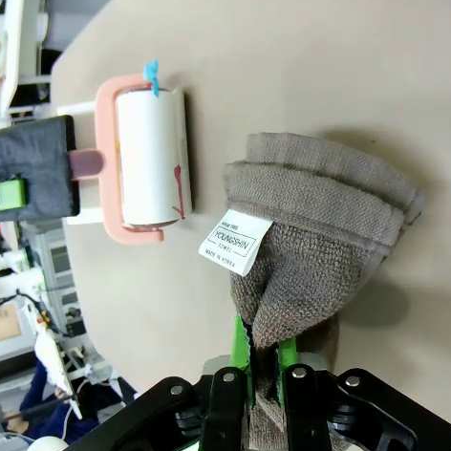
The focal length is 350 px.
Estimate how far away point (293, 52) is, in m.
0.19
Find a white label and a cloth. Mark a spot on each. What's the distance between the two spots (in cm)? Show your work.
White label: pixel (232, 244), depth ≈ 13.0 cm
Cloth: pixel (340, 207), depth ≈ 11.9 cm
Difference across the image ≈ 4.0 cm
Depth difference = 13.0 − 11.9 = 1.1 cm
Total distance = √(difference across the image² + depth difference²) = √(4.0² + 1.1²) = 4.1 cm
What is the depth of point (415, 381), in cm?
18.0
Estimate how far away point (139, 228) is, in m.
0.28
